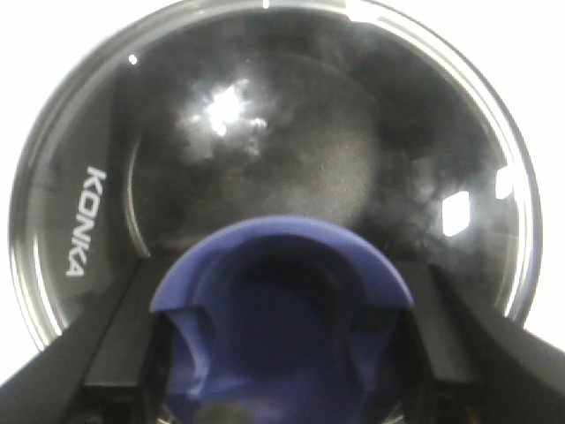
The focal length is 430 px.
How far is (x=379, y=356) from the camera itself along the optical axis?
9.3 centimetres

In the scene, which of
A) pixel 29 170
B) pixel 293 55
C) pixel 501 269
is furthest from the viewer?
pixel 293 55

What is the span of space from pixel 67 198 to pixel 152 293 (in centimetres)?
8.8

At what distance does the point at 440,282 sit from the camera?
98 mm

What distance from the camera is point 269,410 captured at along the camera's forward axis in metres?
0.093

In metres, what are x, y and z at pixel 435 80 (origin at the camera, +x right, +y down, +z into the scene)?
(0.057, -0.042, 0.164)

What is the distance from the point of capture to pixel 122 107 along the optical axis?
6.86 inches

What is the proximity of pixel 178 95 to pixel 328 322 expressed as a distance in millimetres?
126

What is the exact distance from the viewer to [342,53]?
0.177m

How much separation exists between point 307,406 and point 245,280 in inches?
1.19

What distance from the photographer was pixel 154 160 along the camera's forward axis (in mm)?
201

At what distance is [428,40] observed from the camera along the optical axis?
146 millimetres

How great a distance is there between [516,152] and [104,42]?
5.72 inches

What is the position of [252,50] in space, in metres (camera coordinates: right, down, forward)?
(-0.013, -0.058, 0.177)

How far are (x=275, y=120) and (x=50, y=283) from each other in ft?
0.360

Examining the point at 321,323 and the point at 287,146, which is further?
the point at 287,146

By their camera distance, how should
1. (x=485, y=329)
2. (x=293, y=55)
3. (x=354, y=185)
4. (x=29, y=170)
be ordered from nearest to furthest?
1. (x=485, y=329)
2. (x=29, y=170)
3. (x=293, y=55)
4. (x=354, y=185)

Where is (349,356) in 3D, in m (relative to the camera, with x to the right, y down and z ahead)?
(0.014, 0.035, 0.094)

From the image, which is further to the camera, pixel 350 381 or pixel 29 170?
pixel 29 170

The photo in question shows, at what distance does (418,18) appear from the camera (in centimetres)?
21.1

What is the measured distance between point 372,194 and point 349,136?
30 mm

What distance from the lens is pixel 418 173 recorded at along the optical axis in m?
0.194
